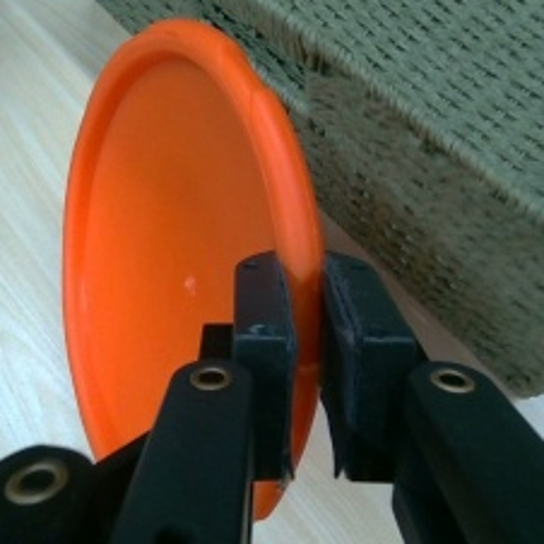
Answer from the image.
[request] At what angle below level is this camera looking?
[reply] 70 deg
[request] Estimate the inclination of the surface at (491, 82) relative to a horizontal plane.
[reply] 1 deg
